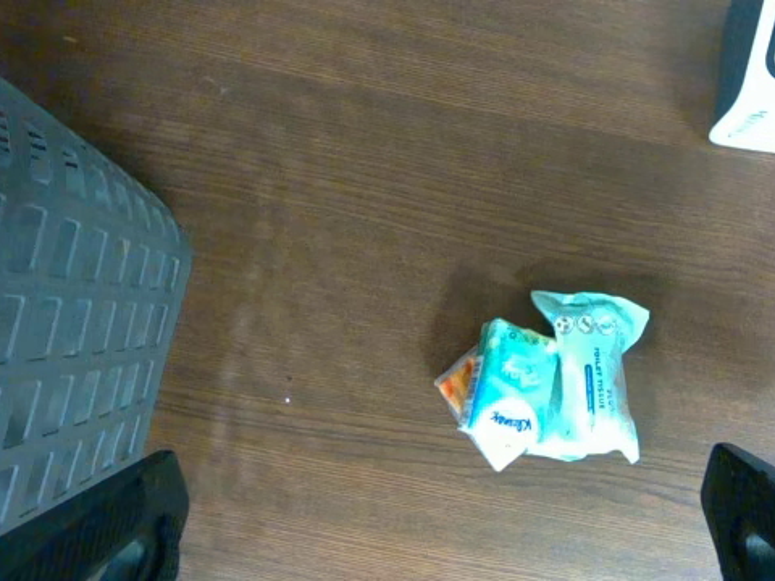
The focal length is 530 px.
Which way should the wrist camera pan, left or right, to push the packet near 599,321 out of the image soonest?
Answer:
left
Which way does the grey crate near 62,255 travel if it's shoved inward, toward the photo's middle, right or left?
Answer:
right
